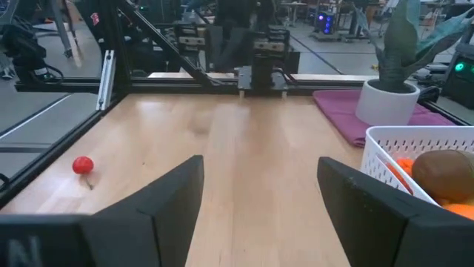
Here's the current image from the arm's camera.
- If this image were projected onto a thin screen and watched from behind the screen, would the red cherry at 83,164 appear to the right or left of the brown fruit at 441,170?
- right
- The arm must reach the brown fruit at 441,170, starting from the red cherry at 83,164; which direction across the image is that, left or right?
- right
